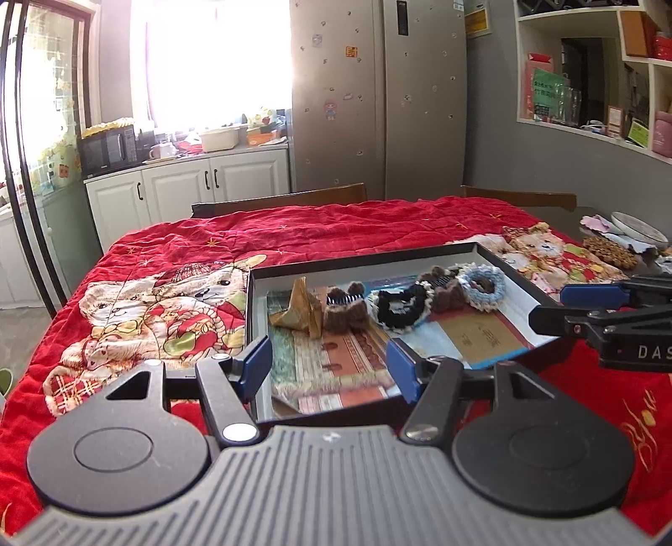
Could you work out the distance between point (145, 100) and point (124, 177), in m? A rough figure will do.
0.7
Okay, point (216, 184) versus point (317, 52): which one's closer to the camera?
point (317, 52)
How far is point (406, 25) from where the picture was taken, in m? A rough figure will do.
1.1
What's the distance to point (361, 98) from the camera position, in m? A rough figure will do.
1.3
